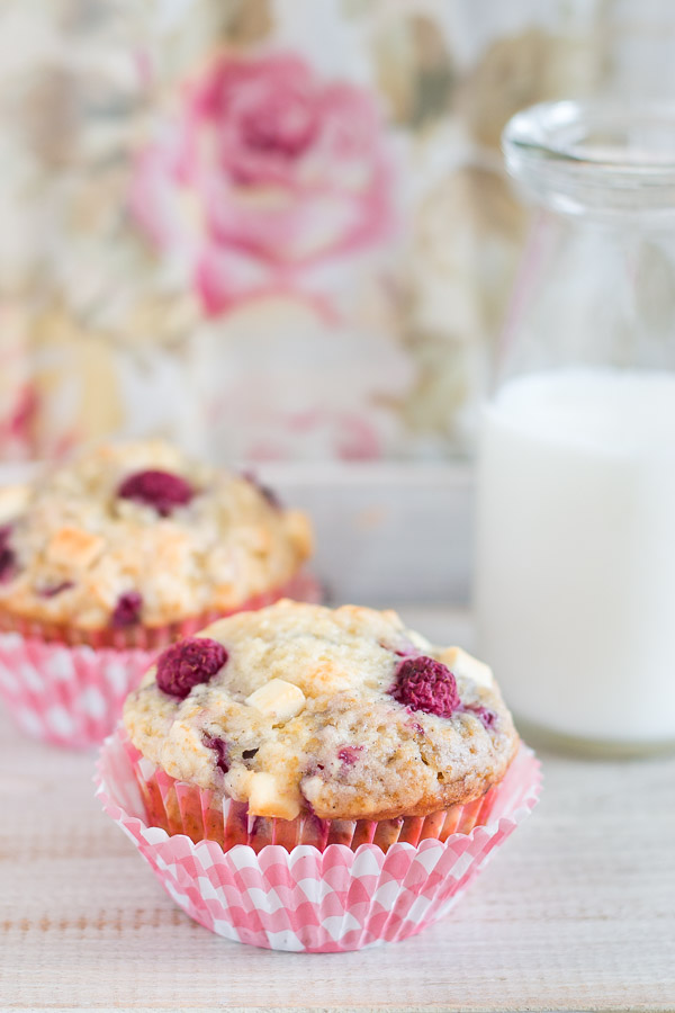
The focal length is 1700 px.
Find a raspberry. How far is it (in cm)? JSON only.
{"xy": [156, 490], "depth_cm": 38.8}
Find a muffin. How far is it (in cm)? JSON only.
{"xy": [316, 777], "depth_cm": 30.0}
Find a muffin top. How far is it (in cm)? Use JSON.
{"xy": [323, 715], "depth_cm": 31.1}
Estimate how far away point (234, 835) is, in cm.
30.9
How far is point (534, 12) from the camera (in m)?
0.428
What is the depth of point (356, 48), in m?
0.434
